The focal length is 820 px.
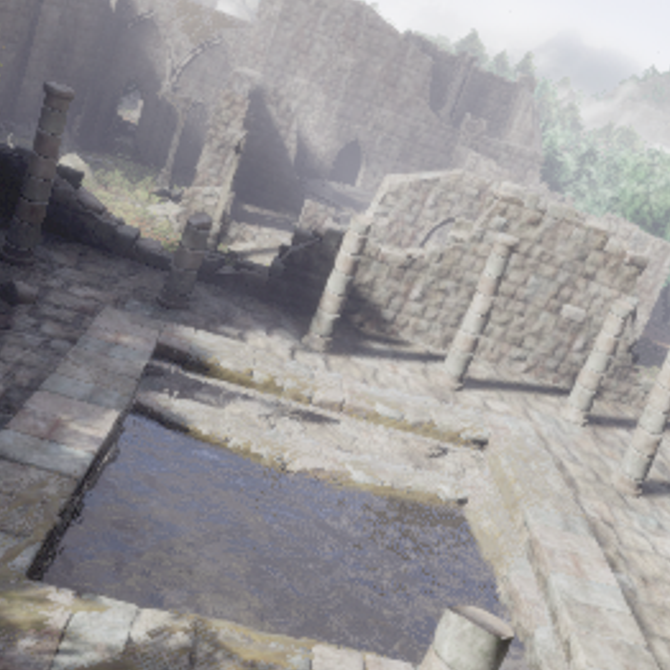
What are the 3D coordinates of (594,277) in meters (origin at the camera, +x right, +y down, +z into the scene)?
(7.36, -1.64, 22.13)

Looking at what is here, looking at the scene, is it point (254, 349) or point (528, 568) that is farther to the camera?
point (254, 349)

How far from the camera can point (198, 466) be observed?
44.9ft

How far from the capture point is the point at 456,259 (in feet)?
71.7

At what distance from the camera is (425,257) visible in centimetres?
2170

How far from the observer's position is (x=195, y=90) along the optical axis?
5032cm

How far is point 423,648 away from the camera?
1116cm

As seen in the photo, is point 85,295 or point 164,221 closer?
point 85,295

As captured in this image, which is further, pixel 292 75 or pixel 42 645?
pixel 292 75

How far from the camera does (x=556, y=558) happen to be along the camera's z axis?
519 inches

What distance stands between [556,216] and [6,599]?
16672 mm

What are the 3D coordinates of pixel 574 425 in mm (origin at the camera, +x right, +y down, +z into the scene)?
(6190, 2284, 20378)

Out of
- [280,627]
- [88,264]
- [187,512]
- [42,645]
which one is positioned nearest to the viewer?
[42,645]

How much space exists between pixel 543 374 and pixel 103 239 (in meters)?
12.4

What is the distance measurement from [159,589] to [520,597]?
18.6 ft

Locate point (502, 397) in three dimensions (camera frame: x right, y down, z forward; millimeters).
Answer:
(4354, 1553, 20473)

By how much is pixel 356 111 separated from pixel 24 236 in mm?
35710

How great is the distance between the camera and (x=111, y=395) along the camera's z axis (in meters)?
13.7

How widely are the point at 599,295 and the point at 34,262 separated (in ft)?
47.4

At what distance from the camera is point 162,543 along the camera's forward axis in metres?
11.6

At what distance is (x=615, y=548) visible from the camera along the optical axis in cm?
1482

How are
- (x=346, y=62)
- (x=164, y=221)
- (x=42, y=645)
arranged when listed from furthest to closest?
(x=346, y=62) > (x=164, y=221) > (x=42, y=645)

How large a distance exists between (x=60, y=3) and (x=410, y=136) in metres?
21.2
